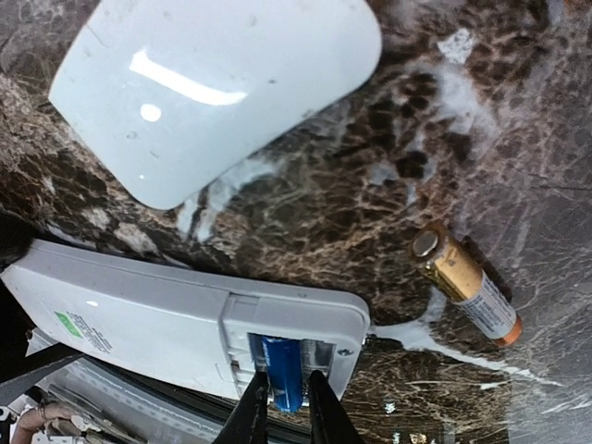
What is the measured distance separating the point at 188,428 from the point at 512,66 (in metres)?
0.28

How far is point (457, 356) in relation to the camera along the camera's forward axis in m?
0.09

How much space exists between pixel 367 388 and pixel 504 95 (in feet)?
0.36

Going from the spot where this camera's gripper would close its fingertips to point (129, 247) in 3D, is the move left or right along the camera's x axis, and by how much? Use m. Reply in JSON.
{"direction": "left", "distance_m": 0.046}

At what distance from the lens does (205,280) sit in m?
0.08

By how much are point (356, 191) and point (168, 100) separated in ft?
0.12

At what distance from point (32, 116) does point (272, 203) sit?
6.9 centimetres

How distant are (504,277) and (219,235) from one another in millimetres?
71

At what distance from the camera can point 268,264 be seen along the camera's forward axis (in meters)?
0.08

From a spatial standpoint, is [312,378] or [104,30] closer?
[104,30]

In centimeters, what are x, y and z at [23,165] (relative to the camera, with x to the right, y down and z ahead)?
(-8.2, -1.8, 7.4)

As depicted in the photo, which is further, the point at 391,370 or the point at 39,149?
the point at 391,370

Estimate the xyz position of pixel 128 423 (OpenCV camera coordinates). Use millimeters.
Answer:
(-196, 247, 303)

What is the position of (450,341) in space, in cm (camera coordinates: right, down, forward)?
(5.0, 3.6, 8.4)

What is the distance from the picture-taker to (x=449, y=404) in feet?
0.37

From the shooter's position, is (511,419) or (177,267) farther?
(511,419)

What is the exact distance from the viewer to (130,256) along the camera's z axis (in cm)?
8.7

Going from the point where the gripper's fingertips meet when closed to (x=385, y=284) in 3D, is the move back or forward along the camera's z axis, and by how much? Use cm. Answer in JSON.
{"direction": "back", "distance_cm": 2.0}

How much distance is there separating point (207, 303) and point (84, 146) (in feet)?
0.16

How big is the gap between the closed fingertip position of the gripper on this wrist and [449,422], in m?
0.10

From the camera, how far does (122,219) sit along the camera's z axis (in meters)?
0.08

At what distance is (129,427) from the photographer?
330mm

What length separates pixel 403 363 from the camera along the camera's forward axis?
95mm

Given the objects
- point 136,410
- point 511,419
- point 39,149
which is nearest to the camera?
point 39,149

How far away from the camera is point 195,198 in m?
0.07

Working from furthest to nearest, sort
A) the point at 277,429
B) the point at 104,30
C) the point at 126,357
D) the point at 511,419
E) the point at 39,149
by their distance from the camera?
the point at 277,429 → the point at 511,419 → the point at 126,357 → the point at 39,149 → the point at 104,30

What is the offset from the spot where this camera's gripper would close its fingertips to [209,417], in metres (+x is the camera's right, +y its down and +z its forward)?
(-0.053, 0.080, 0.089)
